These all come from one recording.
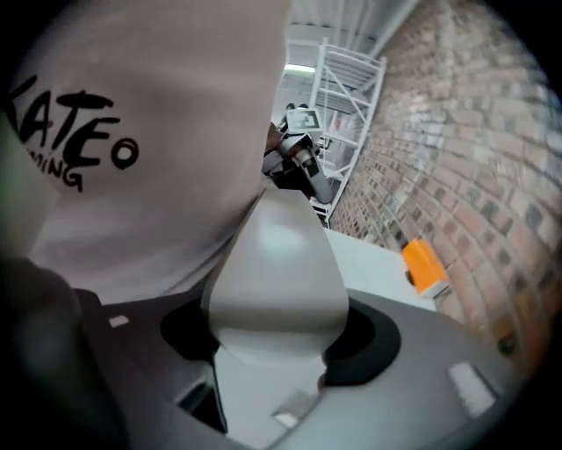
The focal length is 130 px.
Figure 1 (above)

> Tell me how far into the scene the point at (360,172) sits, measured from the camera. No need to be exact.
1.13 m.
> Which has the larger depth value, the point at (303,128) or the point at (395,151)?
The point at (395,151).
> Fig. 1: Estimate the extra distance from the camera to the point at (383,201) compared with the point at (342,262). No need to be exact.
0.41 m.
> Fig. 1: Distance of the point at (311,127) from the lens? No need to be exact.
0.21 m.
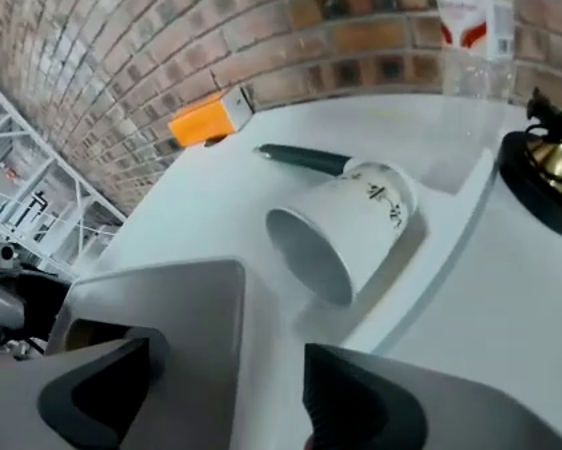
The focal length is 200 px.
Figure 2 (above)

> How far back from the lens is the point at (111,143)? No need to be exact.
0.64 m.
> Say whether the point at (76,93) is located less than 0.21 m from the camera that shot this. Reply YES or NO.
NO.
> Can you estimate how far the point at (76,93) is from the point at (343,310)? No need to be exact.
1.01 m.
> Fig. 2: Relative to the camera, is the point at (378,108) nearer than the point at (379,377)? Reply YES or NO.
NO.
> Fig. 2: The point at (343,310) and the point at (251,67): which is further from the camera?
The point at (251,67).
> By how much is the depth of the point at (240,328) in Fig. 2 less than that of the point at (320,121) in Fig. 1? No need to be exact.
0.07 m.
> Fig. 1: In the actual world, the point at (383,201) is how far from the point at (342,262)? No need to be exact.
0.67 m.
